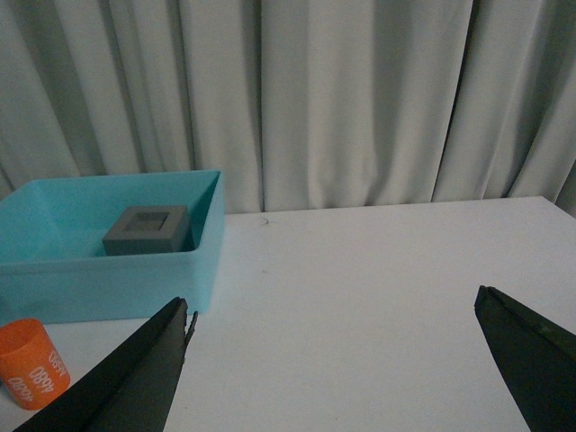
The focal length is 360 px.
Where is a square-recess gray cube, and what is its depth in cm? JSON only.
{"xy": [153, 229], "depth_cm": 48.8}
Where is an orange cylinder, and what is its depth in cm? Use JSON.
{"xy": [34, 373], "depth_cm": 33.5}
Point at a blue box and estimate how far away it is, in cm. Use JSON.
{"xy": [34, 254], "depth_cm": 57.2}
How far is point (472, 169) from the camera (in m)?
0.655
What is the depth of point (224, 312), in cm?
46.4
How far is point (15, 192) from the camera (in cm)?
54.3
